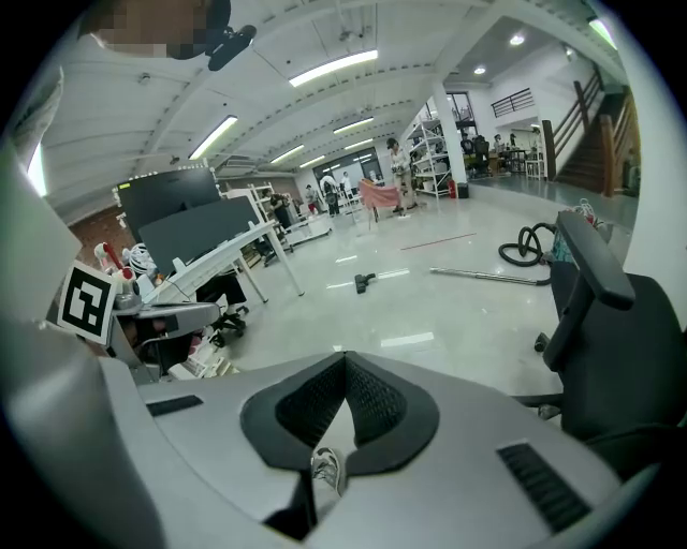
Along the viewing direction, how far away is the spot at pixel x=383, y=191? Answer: 2.7 m
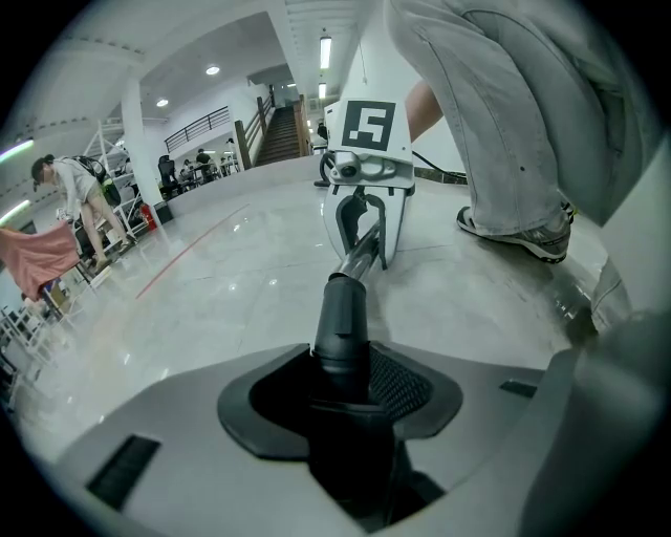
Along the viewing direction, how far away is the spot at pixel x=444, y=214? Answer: 0.4 m
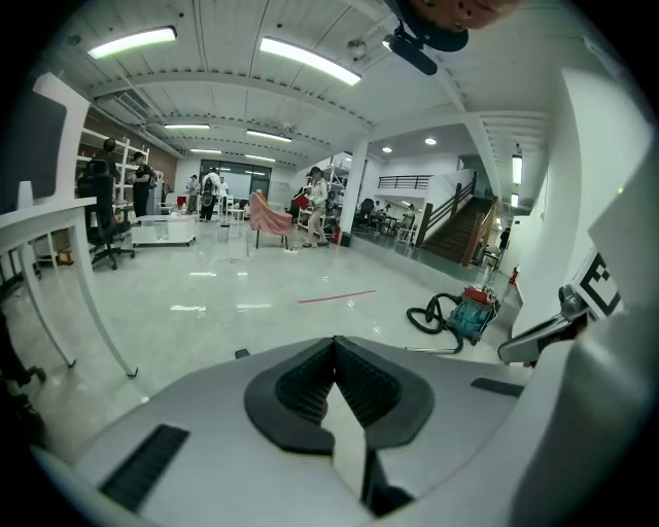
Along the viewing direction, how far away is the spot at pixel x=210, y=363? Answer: 0.6 m
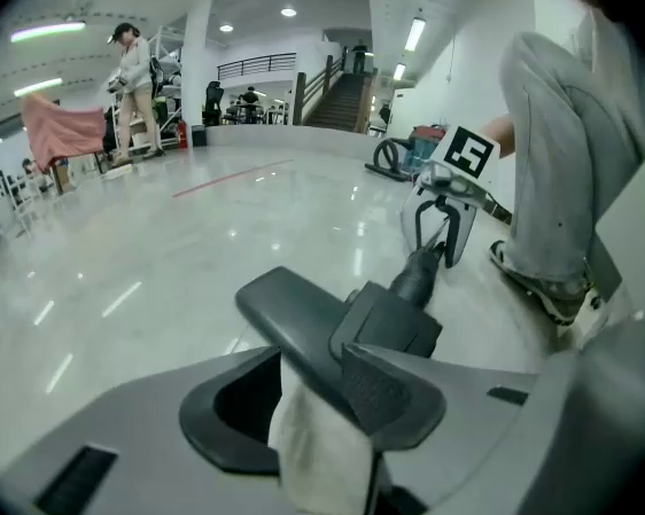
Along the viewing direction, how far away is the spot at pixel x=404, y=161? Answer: 1.2 m
